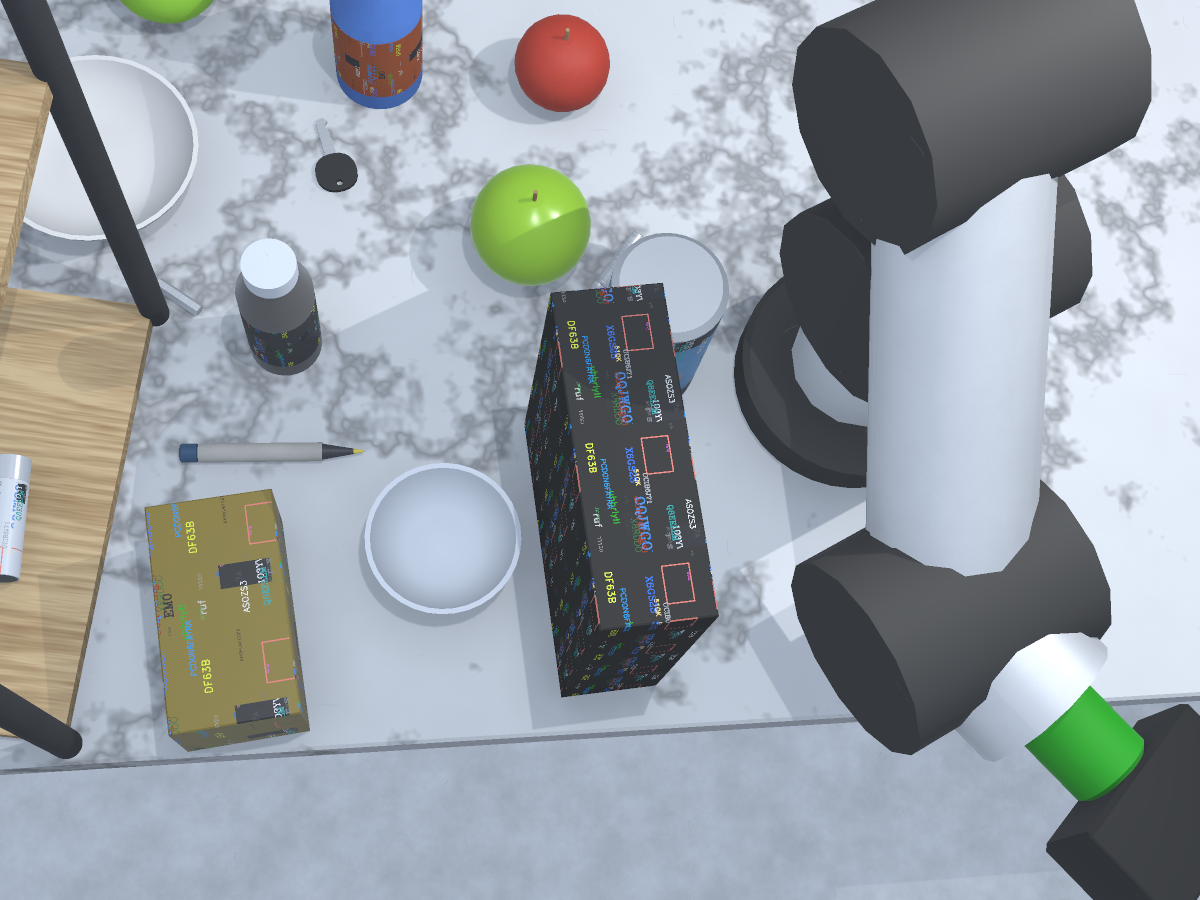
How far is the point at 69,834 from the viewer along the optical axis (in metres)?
1.716

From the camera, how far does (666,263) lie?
0.846m

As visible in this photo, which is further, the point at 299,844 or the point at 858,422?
the point at 299,844

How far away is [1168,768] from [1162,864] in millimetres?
49

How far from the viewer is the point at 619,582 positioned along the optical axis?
2.314ft

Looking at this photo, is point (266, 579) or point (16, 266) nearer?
point (266, 579)

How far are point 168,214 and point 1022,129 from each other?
1.772ft

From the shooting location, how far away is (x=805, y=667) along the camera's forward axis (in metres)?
0.910

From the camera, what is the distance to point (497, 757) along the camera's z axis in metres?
1.794

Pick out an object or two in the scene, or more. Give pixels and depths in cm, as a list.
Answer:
- key (333, 164): 97.3 cm

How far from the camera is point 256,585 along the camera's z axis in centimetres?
81.7

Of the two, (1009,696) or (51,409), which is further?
(51,409)

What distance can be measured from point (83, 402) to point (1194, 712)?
639 millimetres

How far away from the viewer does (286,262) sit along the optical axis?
2.721 ft

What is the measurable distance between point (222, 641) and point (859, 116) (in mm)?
421

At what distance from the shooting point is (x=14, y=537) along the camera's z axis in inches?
33.57

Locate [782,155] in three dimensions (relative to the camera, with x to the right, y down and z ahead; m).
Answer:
(0.121, -0.196, 1.015)

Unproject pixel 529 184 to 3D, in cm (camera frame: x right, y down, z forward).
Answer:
(-4.2, -15.9, 91.3)
